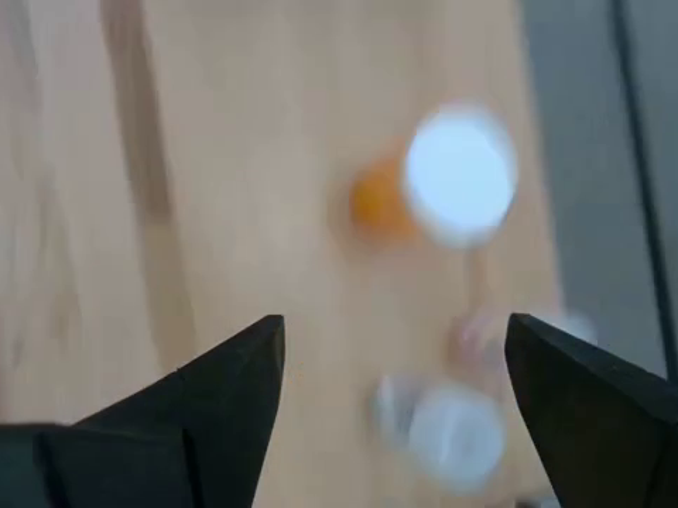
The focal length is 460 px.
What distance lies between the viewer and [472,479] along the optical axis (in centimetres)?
22.0

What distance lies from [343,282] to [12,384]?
0.238m

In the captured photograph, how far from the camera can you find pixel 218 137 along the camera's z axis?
0.201 m

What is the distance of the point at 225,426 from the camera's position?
71 millimetres

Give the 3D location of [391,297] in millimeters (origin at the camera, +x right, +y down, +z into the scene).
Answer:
(26, 21, 224)

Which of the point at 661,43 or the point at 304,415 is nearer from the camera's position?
the point at 304,415

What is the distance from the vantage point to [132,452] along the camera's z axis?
48mm

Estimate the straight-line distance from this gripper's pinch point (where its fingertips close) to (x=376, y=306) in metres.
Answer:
0.113

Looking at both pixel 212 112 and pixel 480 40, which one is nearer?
pixel 212 112

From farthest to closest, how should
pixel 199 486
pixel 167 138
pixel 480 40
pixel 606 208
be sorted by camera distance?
pixel 606 208 > pixel 480 40 > pixel 167 138 > pixel 199 486

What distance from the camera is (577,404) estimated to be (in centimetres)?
7.6

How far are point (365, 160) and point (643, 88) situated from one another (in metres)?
1.728

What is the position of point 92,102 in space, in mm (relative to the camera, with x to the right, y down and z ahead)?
(-170, -105, 320)

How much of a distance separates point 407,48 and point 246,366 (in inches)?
8.03

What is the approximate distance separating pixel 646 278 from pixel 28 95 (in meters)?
1.706

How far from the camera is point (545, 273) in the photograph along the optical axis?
0.254 meters

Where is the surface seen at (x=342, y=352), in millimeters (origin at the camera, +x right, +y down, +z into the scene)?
(2, 46, 215)

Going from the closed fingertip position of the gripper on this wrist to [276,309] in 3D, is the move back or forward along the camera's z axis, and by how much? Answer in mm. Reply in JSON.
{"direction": "forward", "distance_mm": 98}

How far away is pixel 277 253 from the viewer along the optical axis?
207 millimetres

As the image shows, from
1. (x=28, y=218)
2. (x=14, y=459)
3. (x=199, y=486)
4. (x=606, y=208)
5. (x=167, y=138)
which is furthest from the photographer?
(x=606, y=208)

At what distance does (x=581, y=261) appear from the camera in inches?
54.76

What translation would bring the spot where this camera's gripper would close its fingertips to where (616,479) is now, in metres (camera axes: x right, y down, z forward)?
(0.027, 0.014, -0.042)

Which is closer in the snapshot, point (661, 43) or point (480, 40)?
point (480, 40)

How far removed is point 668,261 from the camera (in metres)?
1.516

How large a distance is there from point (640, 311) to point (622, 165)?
483mm

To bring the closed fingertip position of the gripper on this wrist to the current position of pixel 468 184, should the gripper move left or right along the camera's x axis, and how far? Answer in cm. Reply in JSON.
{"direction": "right", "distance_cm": 3.2}

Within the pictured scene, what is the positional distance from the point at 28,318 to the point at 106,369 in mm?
58
